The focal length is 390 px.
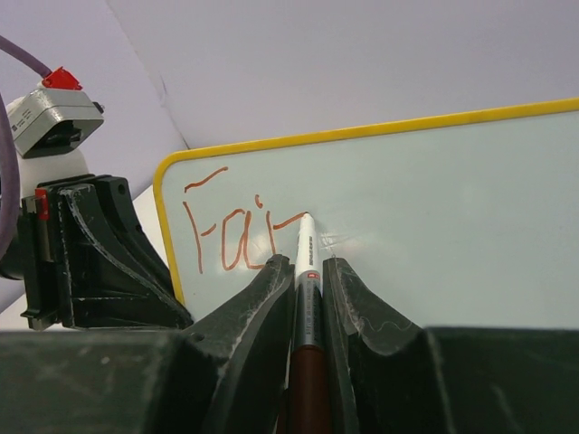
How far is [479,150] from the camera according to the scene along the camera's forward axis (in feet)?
0.63

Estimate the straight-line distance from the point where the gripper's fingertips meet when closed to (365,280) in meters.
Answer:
0.09

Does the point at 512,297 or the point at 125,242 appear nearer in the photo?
the point at 512,297

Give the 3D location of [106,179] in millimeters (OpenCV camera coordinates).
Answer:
(-130, -27, 289)

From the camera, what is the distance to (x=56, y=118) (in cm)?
23.9

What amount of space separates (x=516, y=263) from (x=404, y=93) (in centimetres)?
41.6

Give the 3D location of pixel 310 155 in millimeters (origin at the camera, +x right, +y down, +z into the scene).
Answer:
(13, -36, 226)

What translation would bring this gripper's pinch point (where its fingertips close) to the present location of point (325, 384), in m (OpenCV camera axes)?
(0.001, 0.021, -0.059)

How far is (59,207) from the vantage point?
0.845 ft

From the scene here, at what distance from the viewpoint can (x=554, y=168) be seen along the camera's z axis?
18.2cm

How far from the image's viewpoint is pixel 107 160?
80.7 cm

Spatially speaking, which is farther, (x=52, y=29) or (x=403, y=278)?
(x=52, y=29)

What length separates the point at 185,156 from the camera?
0.841 ft

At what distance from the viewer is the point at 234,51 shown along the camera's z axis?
681mm

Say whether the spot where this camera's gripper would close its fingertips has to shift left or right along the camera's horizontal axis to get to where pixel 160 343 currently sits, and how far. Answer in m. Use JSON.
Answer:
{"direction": "left", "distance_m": 0.018}

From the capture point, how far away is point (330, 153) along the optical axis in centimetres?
22.2

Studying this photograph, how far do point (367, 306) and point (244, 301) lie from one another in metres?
0.03

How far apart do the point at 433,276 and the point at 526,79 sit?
376 mm

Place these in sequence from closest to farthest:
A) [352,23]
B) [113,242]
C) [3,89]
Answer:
1. [113,242]
2. [352,23]
3. [3,89]

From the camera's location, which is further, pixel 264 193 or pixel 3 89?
pixel 3 89

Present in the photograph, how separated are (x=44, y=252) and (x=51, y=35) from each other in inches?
23.60

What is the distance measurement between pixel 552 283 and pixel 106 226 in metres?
0.27

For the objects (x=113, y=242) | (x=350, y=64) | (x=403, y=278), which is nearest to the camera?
(x=403, y=278)

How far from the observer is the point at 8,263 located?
0.28 m

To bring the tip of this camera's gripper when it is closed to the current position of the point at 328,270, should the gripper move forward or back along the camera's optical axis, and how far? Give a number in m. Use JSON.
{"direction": "back", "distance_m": 0.026}

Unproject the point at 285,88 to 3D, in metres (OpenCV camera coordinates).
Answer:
(-0.006, -0.220, 0.672)

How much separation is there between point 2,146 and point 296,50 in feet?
1.66
